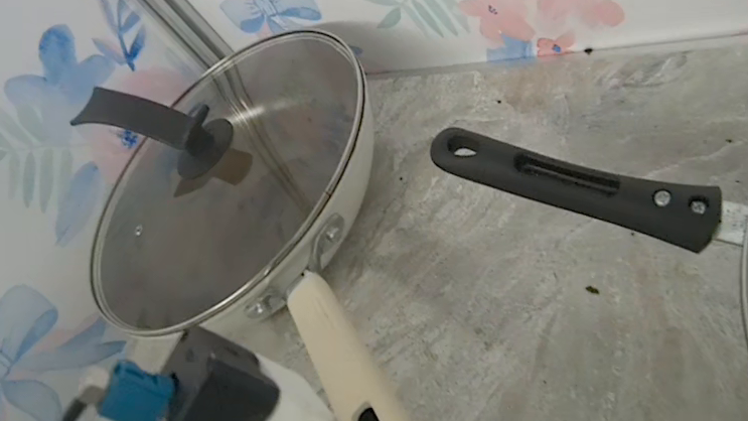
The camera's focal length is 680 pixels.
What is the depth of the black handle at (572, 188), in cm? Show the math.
Actual size ≈ 17.1 cm
Edges: (430, 155), (719, 222)
Size in the image = √((719 − 430)² + (222 − 155)²) = 297 px
Depth = focal length × actual size ÷ size in the image = 680 × 17.1 ÷ 297 = 39.2 cm
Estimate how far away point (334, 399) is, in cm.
37.1
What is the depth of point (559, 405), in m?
0.43
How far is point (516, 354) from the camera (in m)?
0.46
